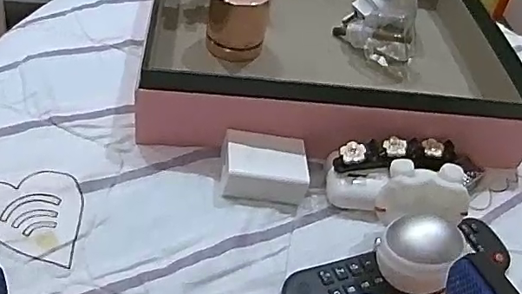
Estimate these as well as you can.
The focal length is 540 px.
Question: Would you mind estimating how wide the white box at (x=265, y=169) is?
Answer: 2.0 inches

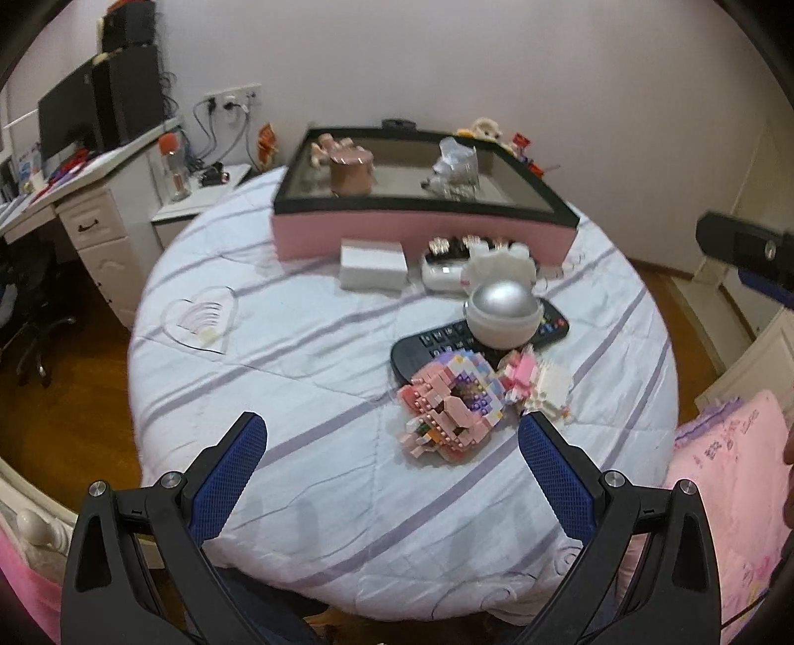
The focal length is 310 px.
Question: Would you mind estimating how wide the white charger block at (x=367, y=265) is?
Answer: 1.9 inches

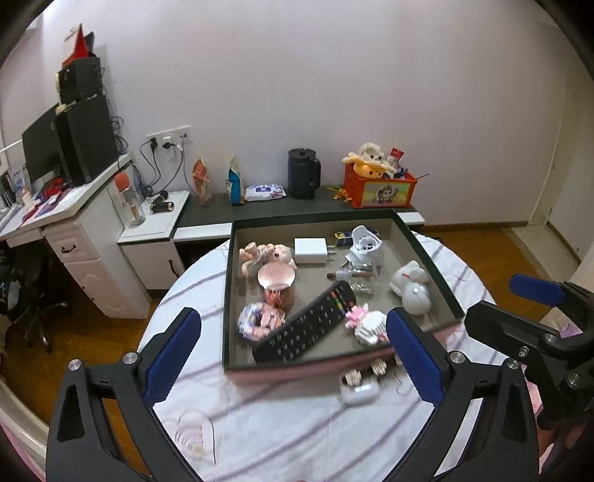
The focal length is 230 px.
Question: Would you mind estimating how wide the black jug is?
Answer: 5.9 inches

